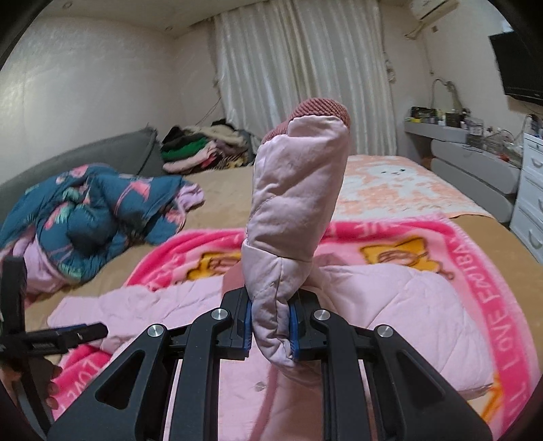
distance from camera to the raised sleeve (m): 0.08
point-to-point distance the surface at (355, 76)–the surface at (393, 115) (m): 0.67
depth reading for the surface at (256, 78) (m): 2.13
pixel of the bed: (220, 183)
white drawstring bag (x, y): Not in this picture.
